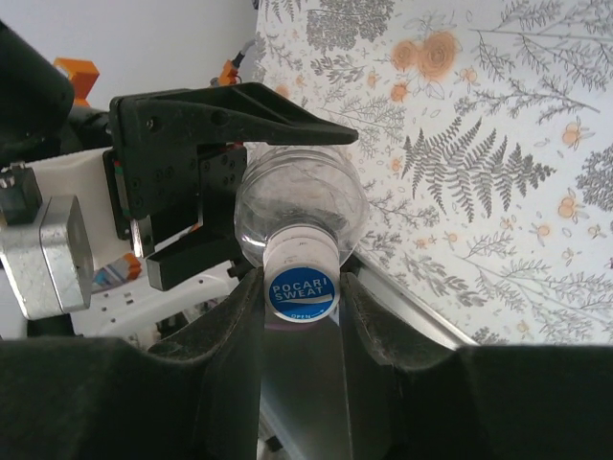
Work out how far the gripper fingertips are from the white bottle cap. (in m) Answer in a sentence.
It measures 0.012 metres.

